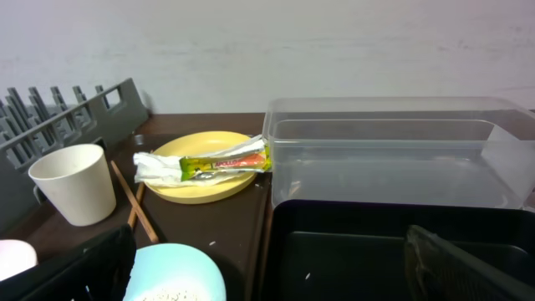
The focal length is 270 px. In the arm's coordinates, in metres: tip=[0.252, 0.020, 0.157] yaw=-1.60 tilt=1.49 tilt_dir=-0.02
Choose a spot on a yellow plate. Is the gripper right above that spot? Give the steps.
Yellow plate: at (203, 142)
Spot straight below the gripper: below the picture
Offset right in the picture ≈ -0.129 m
Offset up in the picture ≈ 0.367 m
Picture right, in the arm's axes = (cos(yaw), sin(yaw)) = (cos(-1.60), sin(-1.60)) = (-0.029, -1.000)
Picture up, in the arm's axes = (-sin(yaw), cos(yaw)) = (1.000, -0.029)
Move = offset right × picture right + offset up × picture up = -0.129 × (-0.029, -1.000) + 0.367 × (1.000, -0.029) = (0.371, 0.118) m
Target = tip + move = (0.252, 0.020) + (0.371, 0.118) = (0.623, 0.138) m
Distance to move = √(0.371² + 0.118²) = 0.389 m
Lined up (within 0.02 m)? 0.389 ≥ 0.02, so no
